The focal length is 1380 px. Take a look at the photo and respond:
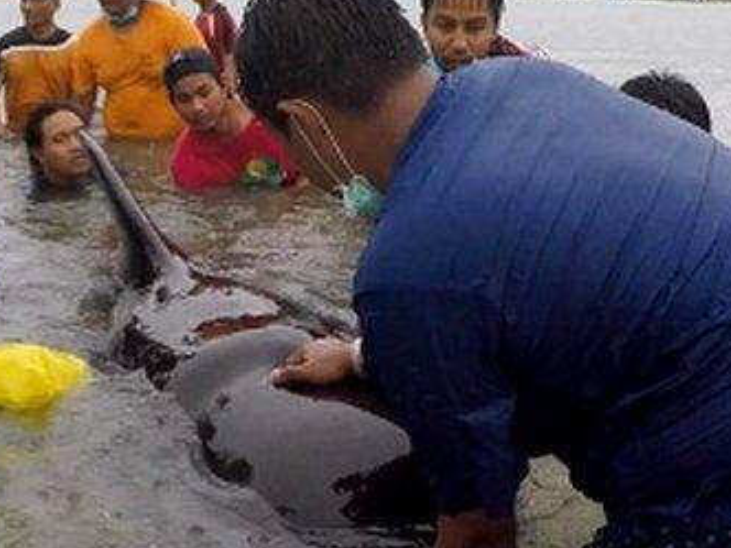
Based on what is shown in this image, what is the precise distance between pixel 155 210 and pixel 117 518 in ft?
16.5

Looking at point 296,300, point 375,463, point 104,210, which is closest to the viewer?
point 375,463

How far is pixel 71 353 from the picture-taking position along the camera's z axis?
241 inches

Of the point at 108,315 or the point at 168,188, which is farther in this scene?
the point at 168,188

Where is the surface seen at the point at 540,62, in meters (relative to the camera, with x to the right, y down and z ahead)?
(0.36, -0.43, 2.85)

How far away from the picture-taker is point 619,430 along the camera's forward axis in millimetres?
2885

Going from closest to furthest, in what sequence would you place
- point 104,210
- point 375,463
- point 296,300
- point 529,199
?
point 529,199, point 375,463, point 296,300, point 104,210

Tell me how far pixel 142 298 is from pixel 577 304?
3346 millimetres

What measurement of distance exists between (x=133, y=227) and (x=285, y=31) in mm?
3075

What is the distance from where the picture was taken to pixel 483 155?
2.67 m

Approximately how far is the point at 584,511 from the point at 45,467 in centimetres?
188

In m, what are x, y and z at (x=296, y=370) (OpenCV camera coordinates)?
(-0.21, 0.29, 4.20)

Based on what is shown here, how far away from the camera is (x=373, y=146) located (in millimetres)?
2868

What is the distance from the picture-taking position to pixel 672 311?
8.90ft

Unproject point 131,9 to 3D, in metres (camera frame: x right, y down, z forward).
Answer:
(-1.85, -2.09, 10.89)

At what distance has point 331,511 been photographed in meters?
4.14

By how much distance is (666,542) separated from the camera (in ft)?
9.62

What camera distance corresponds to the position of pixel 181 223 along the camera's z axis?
29.3 feet

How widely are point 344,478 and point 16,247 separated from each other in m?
5.01

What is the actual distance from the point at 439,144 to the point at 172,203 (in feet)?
22.6

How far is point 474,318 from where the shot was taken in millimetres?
2662

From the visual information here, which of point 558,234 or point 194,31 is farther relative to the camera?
point 194,31

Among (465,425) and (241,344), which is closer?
(465,425)
